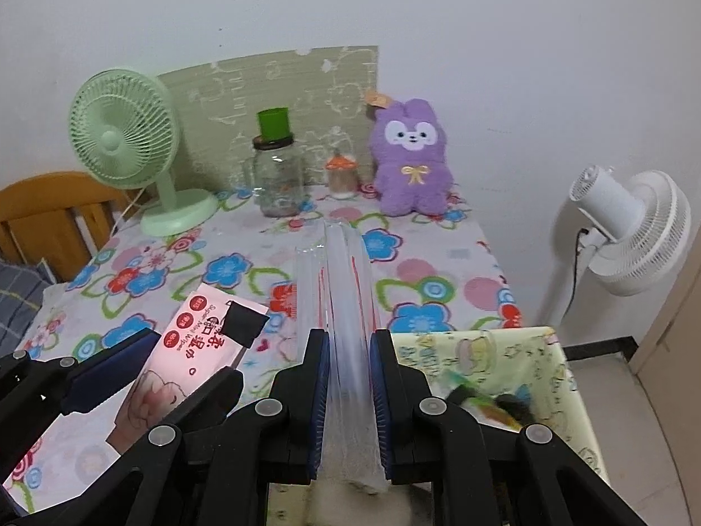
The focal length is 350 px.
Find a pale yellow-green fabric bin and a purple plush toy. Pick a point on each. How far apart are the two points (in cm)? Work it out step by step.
Pale yellow-green fabric bin: pixel (523, 361), depth ~ 24.4 cm
Purple plush toy: pixel (407, 141), depth ~ 55.6 cm
Gap across the image ~ 27.9 cm
Depth gap = 55.6 - 24.4 = 31.2 cm
Distance = sqrt(gap across the image**2 + depth gap**2) = sqrt(27.9**2 + 31.2**2) = 41.9 cm
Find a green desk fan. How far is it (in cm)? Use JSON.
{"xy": [121, 123], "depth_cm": 41.4}
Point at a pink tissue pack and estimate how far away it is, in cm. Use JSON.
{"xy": [190, 350], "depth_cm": 13.0}
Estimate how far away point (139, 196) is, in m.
0.714
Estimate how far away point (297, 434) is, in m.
0.072
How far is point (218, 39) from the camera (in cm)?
54.0
